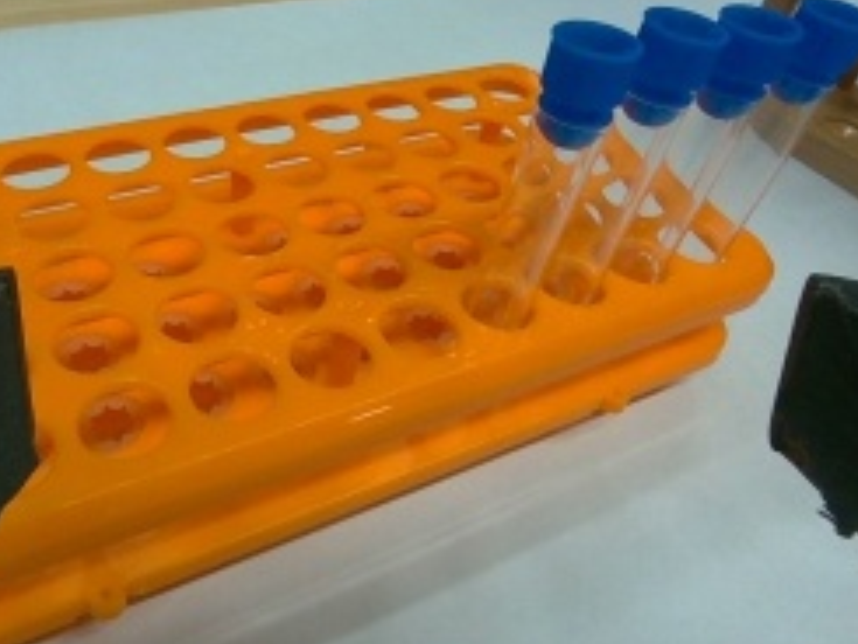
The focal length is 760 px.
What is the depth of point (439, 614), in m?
0.17
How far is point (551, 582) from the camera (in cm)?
18.2
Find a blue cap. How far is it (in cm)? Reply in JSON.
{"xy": [593, 50], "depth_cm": 13.8}
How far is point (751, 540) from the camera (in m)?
0.20
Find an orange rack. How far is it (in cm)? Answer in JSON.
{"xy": [239, 243], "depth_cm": 19.5}
